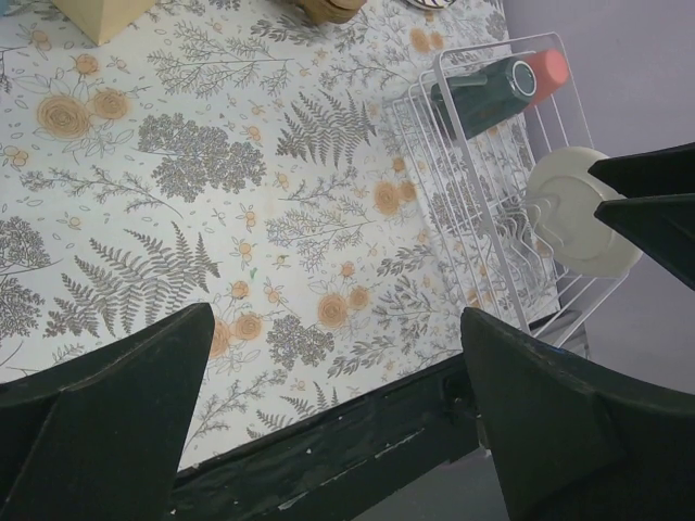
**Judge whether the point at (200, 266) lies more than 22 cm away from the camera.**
Yes.

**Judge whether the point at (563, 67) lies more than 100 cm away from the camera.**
No.

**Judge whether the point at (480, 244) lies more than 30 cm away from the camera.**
Yes.

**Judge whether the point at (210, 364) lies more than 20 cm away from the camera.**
Yes.

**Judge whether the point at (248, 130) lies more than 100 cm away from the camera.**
No.

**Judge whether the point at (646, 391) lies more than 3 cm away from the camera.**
Yes.

